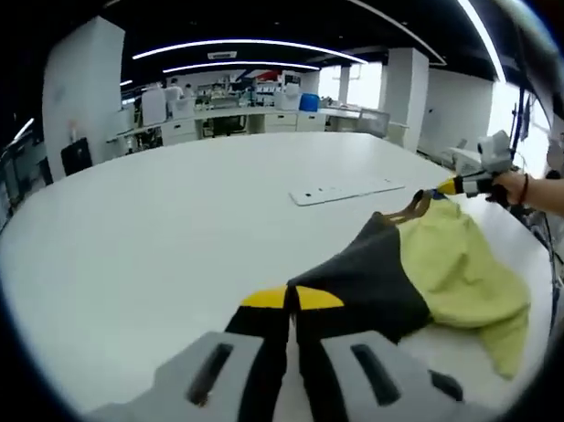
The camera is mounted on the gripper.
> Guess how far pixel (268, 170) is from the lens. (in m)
That's 0.459 m.
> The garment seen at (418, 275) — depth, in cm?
Close to 17.7 cm.
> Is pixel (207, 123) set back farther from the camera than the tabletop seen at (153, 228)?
Yes
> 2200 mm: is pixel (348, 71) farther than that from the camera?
Yes
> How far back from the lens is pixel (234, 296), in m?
Roughly 0.181 m from the viewpoint.
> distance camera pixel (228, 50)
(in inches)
Roughly 163.2 in.
